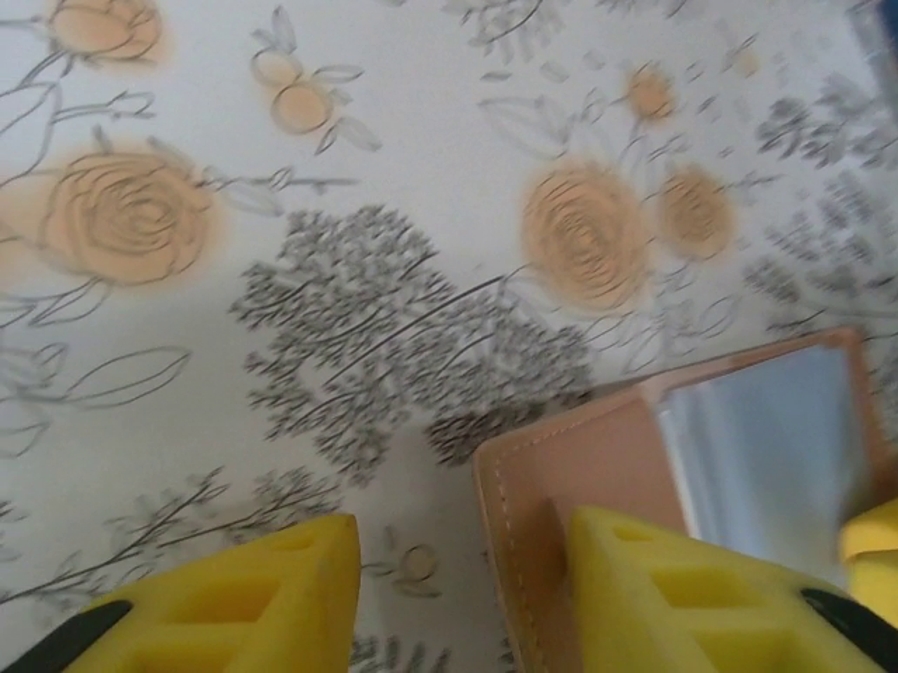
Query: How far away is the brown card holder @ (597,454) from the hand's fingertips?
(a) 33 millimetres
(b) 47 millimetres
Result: (b)
